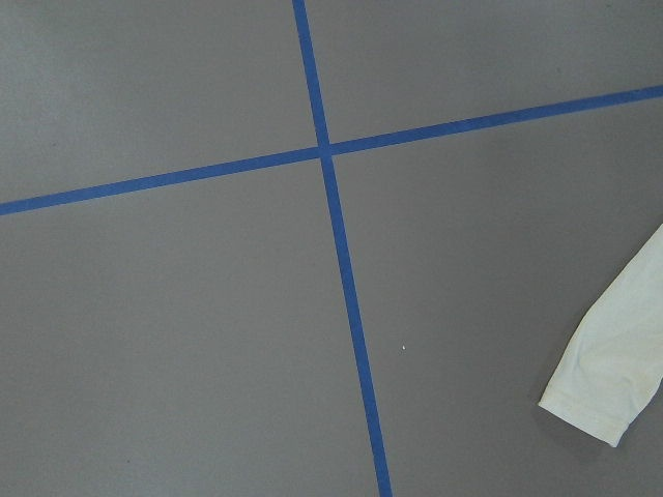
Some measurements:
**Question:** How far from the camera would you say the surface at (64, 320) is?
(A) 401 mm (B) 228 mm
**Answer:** A

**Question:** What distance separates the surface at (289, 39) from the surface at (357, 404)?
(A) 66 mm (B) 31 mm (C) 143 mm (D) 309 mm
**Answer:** D

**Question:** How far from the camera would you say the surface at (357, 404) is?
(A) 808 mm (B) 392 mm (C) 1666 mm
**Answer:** B

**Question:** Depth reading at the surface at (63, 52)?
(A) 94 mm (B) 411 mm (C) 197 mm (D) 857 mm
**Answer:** B

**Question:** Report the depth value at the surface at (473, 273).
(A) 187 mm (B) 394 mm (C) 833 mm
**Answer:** B

